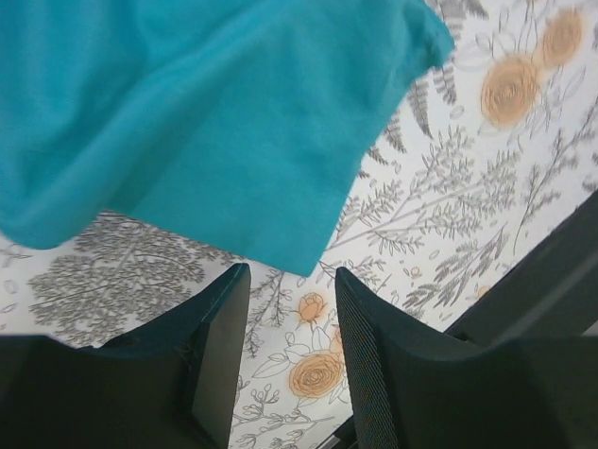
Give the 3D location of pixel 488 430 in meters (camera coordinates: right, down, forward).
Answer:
(0.019, 0.021, 0.038)

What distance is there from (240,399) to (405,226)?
15.5cm

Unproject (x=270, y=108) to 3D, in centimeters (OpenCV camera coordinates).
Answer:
(-1.3, -5.4, 17.2)

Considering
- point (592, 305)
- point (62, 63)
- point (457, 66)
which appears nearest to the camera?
point (62, 63)

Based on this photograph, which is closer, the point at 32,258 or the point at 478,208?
the point at 32,258

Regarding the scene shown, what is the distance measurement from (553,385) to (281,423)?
0.27 metres

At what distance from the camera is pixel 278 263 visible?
212 millimetres

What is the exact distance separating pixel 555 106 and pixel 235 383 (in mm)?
246

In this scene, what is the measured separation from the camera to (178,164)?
172 mm

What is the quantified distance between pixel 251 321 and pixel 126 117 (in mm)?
134

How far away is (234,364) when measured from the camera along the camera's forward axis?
0.12m

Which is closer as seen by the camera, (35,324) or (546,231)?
(35,324)

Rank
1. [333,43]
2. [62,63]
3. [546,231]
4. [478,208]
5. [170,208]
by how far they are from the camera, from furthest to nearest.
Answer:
[546,231] → [478,208] → [170,208] → [333,43] → [62,63]

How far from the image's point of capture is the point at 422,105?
205mm

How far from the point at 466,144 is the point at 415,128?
0.124ft

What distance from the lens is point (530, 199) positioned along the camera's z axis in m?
0.25

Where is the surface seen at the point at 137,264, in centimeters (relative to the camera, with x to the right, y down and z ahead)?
(-8.4, 2.1, 18.9)

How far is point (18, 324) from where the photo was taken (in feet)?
0.60

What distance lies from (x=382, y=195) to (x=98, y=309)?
16.8 centimetres

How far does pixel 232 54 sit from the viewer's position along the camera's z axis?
0.482ft

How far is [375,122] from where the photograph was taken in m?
0.19

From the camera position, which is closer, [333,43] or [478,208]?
[333,43]

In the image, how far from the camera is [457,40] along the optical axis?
0.646 feet
